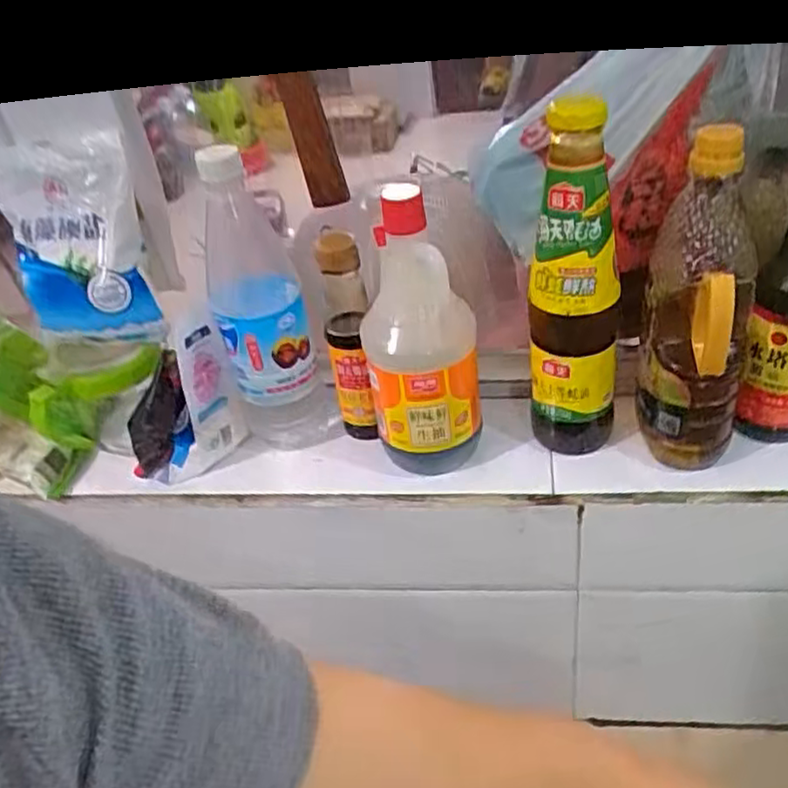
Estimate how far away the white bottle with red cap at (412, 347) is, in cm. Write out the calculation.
Edges: (408, 183), (427, 474)
Actual size ≈ 21.8 cm
Size in pixels = sqrt((427 - 408)^2 + (474 - 183)^2) = 292 px
Focal length ≈ 700 px
Distance from the camera = focal length * actual size / size in pixels = 700 * 21.8 / 292 = 52.3 cm
